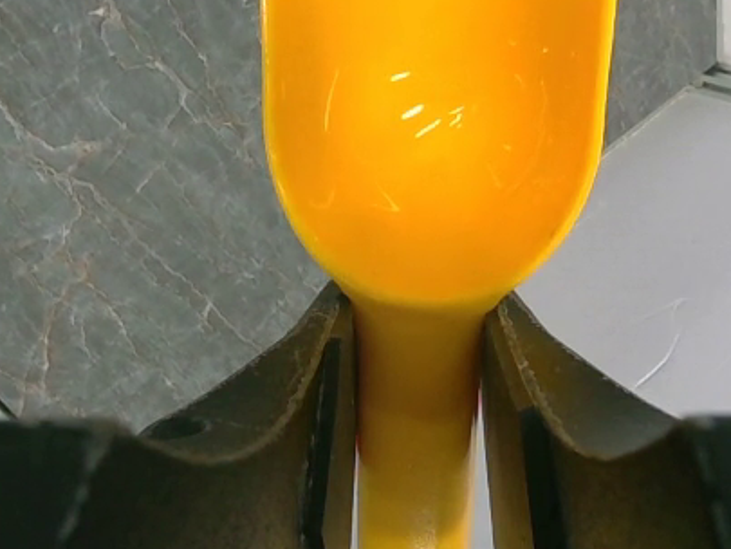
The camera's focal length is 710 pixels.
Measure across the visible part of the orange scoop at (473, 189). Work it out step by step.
Actual span ≈ 5.2 cm
Edges: (277, 189), (591, 189)
Span in pixels = 591 − 277 = 314 px
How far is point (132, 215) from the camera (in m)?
0.410
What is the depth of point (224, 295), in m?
0.469
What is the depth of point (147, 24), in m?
0.379
